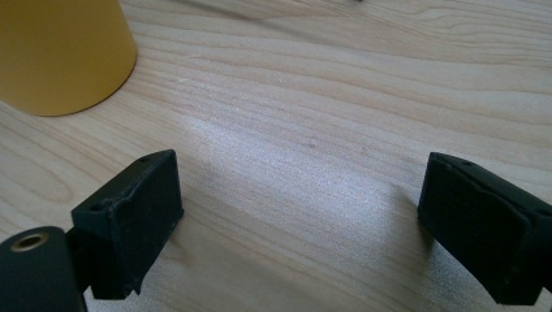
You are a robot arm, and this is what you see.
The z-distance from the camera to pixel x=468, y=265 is 2.7 inches.
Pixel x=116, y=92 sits 4.9 inches from the camera.
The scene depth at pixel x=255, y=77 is 5.1 inches.
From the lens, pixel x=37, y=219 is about 3.9 inches away.
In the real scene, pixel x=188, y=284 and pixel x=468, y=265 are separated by 3.1 inches, point to point.
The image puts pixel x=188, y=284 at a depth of 3.5 inches.
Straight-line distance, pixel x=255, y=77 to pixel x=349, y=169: 2.3 inches.
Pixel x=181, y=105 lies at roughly 4.8 inches from the camera.
